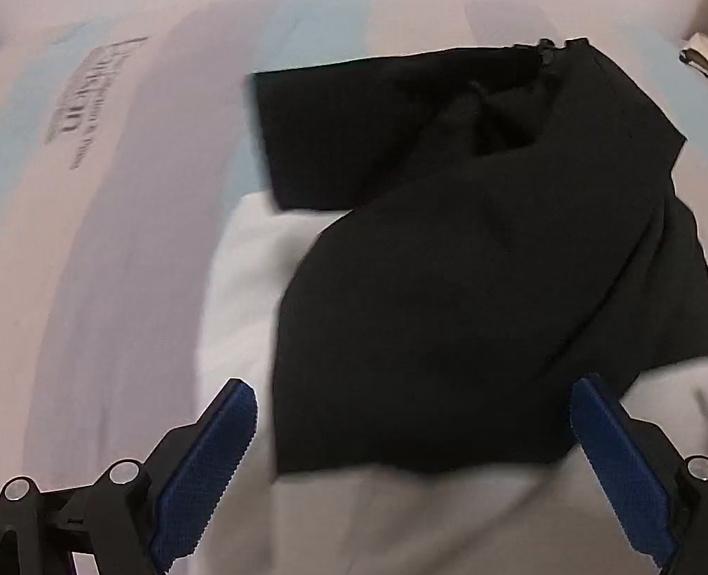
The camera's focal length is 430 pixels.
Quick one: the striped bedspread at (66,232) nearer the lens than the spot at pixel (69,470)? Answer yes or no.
No.
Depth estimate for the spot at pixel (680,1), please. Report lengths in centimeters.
54.0 centimetres.
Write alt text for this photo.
A gripper with blue pads reaches toward black and white cloth lying on a pastel fabric surface.
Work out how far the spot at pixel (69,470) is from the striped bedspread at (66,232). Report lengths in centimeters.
22.7 centimetres.
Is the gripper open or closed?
The gripper is open, with its two fingers wide apart.
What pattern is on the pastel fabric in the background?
Stripes
